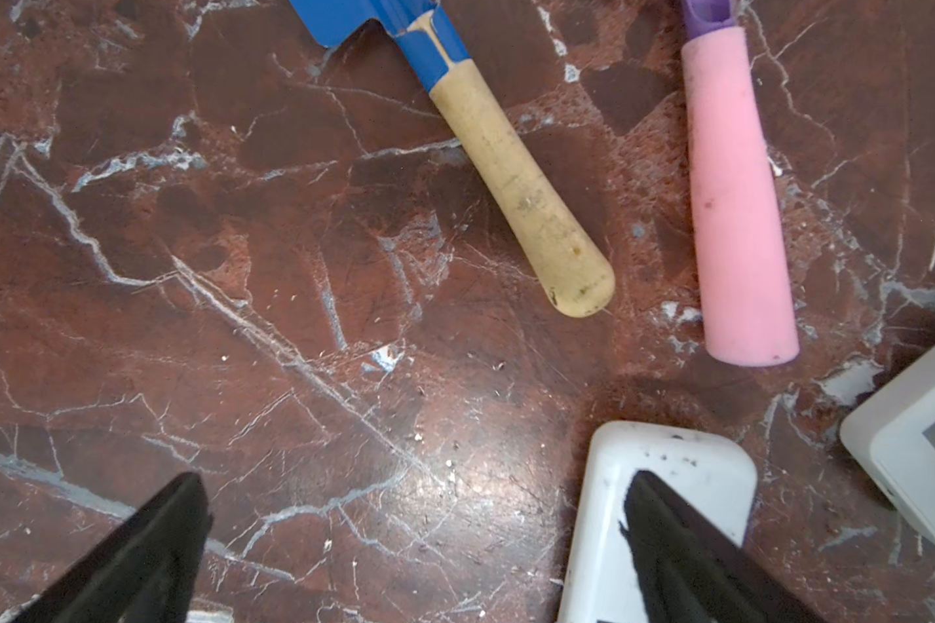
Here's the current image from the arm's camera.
Relative to the jaws, the side-to-side position of the pink handle near <742, 267> is 10.7 centimetres right.
Depth-wise, along the approach, the pink handle near <742, 267> lies in front of the fingers by 6.2 centimetres.
